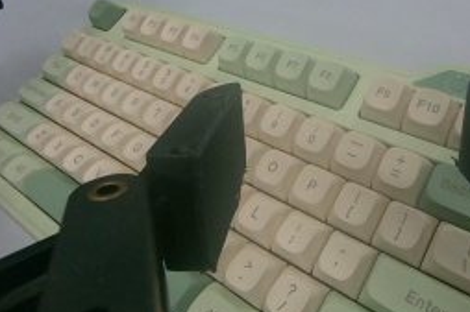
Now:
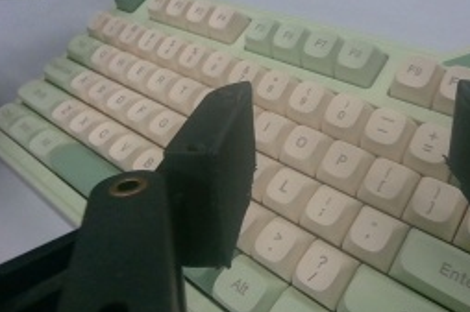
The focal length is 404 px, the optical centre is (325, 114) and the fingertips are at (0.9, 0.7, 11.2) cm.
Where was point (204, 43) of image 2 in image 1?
[179, 63]
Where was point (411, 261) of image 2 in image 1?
[378, 289]
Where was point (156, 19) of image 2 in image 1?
[131, 38]
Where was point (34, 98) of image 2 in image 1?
[8, 122]
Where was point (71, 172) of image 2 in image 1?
[46, 199]
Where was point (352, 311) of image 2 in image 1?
out of view
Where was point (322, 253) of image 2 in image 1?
[292, 282]
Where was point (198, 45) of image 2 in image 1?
[172, 66]
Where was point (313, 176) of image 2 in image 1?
[285, 200]
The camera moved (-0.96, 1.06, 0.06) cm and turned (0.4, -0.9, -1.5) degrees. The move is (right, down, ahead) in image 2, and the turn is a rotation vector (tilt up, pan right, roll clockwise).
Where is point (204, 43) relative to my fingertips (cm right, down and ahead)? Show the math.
Same point in image 1: (179, 63)
Lens distortion: small
Without the rotation = (179, 63) rotated by (-0.4, 0.9, 1.5) degrees = (188, 62)
Parallax in y = 62 - 43 = 19 px
Pixels from centre = 62 - 114 = -52 px
Depth = (focal length × move down - pixels from centre × move ahead) / parallax = (404 × 1.06 - (-52) × 0.06) / 19 = (428.24 - (-3.12)) / 19 = 431.36 / 19 = 22.7 cm
Right of the camera = (x - centre x) × depth / focal length = (204 - 325) × 22.7 / 404 = -6.8 cm
Down from the camera = (y - centre y) × depth / focal length = (43 - 114) × 22.7 / 404 = -4.0 cm
Offset = (right, down, depth) - fingertips = (-6.8, -4.0, 22.7) - (0.9, 0.7, 11.2) = (-7.7, -4.7, 11.5) cm
Would the fingertips close on that exact spot? no
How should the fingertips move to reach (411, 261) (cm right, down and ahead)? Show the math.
Same point in image 1: (378, 289)
Lens distortion: small
Without the rotation = (378, 289) rotated by (-0.4, 0.9, 1.5) degrees = (380, 294)
Parallax in y = 294 - 261 = 33 px
Pixels from centre = 294 - 114 = 180 px
Depth = (focal length × move down - pixels from centre × move ahead) / parallax = (404 × 1.06 - 180 × 0.06) / 33 = (428.24 - 10.8) / 33 = 417.44 / 33 = 12.6 cm
Right of the camera = (x - centre x) × depth / focal length = (411 - 325) × 12.6 / 404 = 2.7 cm
Down from the camera = (y - centre y) × depth / focal length = (261 - 114) × 12.6 / 404 = 4.6 cm
Offset = (right, down, depth) - fingertips = (2.7, 4.6, 12.6) - (0.9, 0.7, 11.2) = (1.8, 3.9, 1.4) cm
Would the fingertips close on that exact spot? no
